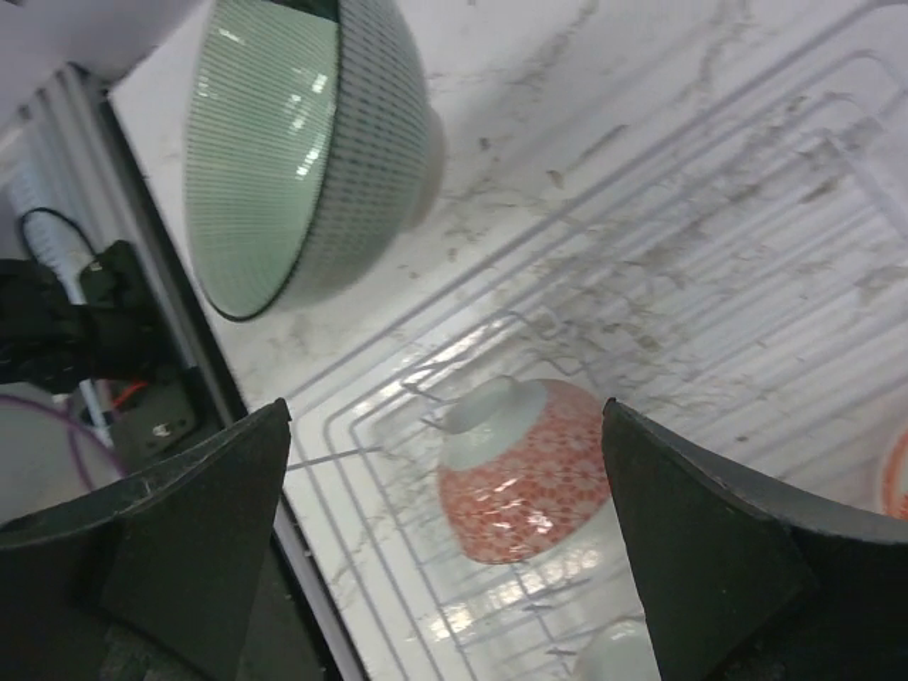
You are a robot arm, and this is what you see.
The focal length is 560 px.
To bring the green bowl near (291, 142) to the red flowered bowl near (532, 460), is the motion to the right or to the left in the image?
Right.
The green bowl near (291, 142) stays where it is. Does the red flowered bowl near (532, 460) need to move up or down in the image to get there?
Up.
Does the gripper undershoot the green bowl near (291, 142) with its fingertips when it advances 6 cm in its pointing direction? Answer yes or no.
Yes.
